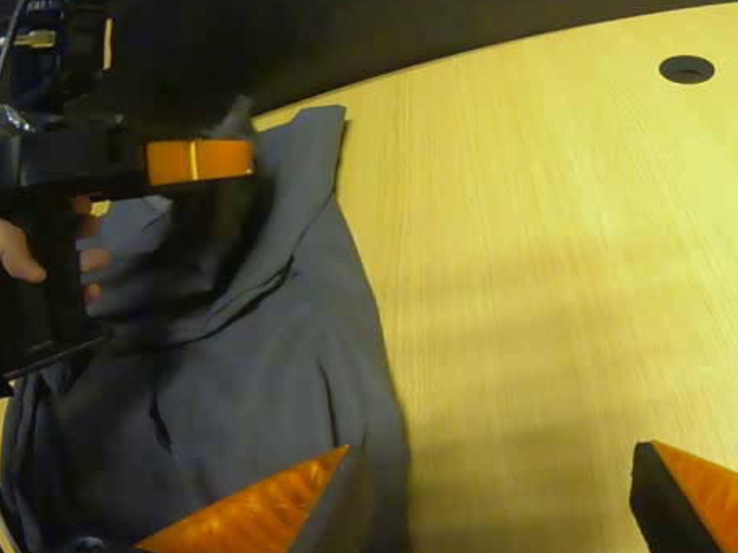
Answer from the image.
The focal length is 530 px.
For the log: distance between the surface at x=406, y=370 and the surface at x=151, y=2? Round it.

Roughly 45 centimetres.

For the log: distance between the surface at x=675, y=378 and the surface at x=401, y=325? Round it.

Roughly 18 centimetres.

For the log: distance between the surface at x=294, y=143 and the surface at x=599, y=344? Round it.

Roughly 38 centimetres.

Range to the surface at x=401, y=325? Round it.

The depth is 35 centimetres.

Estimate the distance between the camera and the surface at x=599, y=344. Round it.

Roughly 28 centimetres from the viewpoint.

